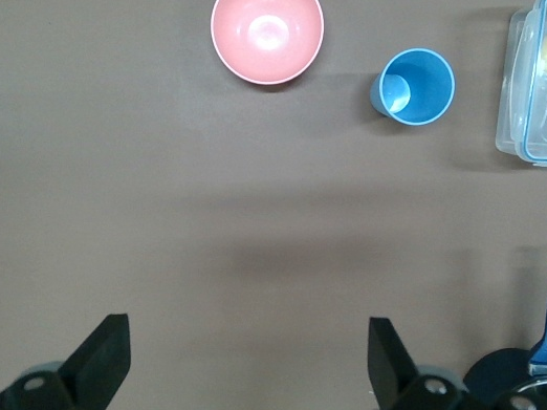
On the wrist camera, does the arm need to shift up or down to be pointed dead at the pink bowl seen at <266, 14>? Answer in a sentence.
Answer: To line up on the pink bowl seen at <266, 14>, the camera view shows the gripper should go up.
Range to the pink bowl seen at <266, 14> (cm)? Answer in a sentence.
Answer: The camera sees the pink bowl seen at <266, 14> at a depth of 51.8 cm.
